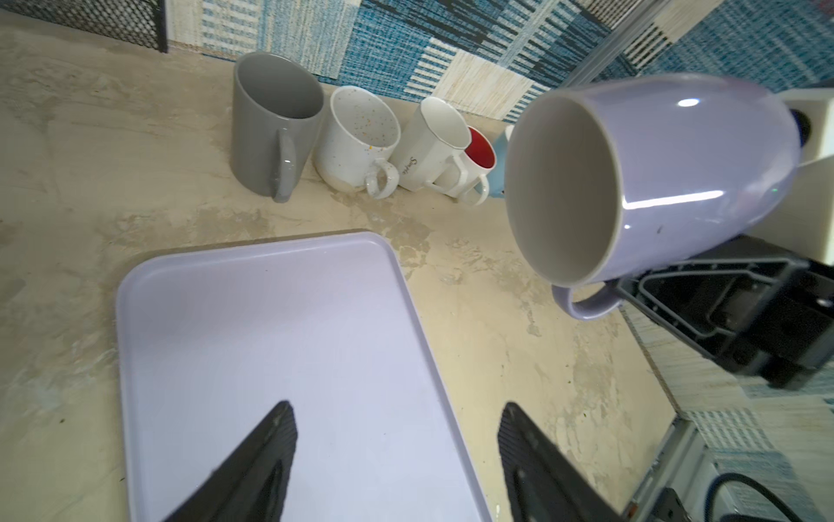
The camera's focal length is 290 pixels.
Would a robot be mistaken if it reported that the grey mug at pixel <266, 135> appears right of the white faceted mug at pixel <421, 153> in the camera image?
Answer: Yes
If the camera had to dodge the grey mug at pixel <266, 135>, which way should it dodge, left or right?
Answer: Right
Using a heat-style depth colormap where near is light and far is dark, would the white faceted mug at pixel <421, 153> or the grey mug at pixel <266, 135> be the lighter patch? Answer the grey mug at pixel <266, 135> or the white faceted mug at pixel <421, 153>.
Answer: The grey mug
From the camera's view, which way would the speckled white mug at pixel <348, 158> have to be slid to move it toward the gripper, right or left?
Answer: Right
